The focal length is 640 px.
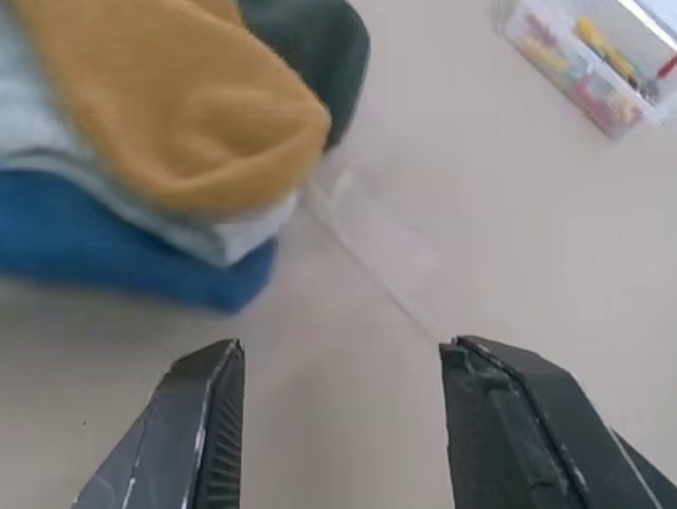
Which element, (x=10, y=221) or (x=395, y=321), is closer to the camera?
(x=10, y=221)

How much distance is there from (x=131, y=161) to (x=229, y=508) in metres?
0.097

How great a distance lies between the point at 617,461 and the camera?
6.4 cm

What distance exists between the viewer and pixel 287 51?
218mm

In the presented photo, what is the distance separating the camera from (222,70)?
17.3 cm

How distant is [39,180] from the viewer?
0.150 meters

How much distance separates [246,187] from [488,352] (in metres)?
0.081

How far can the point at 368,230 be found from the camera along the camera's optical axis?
0.227 metres

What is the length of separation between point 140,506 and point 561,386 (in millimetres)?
48

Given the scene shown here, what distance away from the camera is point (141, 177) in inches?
5.77

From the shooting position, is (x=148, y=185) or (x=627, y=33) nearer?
(x=148, y=185)

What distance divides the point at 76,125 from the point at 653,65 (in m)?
0.367

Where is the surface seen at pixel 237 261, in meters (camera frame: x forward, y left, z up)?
(0.161, 0.026, -0.002)

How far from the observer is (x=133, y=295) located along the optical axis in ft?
0.539

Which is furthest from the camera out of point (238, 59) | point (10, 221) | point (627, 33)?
point (627, 33)

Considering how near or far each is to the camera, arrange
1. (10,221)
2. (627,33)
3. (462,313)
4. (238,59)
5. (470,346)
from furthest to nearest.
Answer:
(627,33), (462,313), (238,59), (10,221), (470,346)

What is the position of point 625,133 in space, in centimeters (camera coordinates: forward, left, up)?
(37.1, -15.8, 6.6)

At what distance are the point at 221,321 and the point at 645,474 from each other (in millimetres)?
124

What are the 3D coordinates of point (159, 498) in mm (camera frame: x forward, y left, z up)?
(60, 18, -24)

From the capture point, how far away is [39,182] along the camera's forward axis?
0.150 meters

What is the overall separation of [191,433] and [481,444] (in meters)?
0.034

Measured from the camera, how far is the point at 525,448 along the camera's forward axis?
0.220ft

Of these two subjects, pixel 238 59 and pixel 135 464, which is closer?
pixel 135 464
